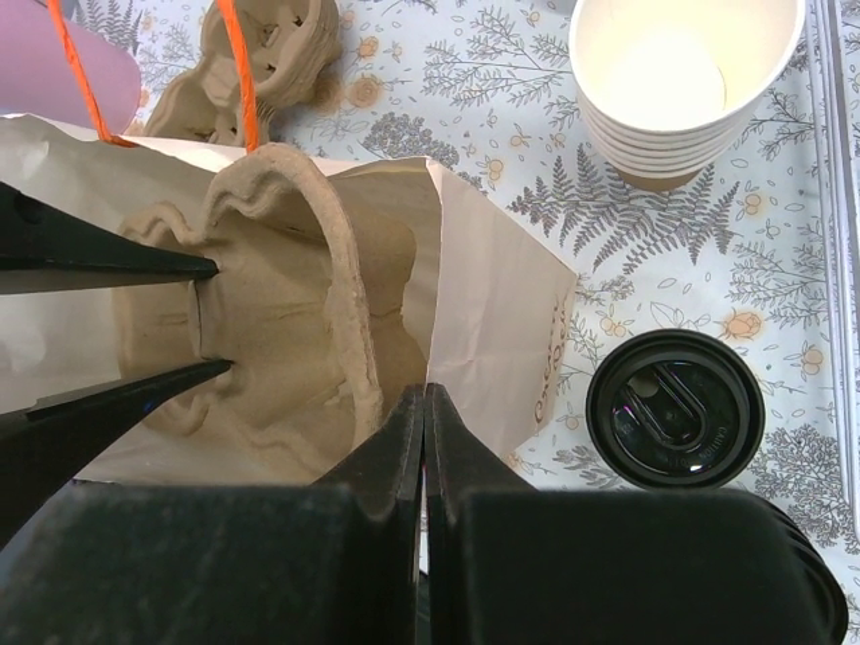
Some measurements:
Moving straight along its axis, the tool tip reaches the level of the paper bag at (61, 336) after 6.6 centimetres.
Moving straight along its axis, the tool tip reaches the level of the black lid at (673, 403) after 6.4 centimetres.
To line up with the paper bag at (61, 336), the gripper must shift left.
The lateral shift required before the jaws line up with the black lid at (673, 403) is 12.7 centimetres to the right.
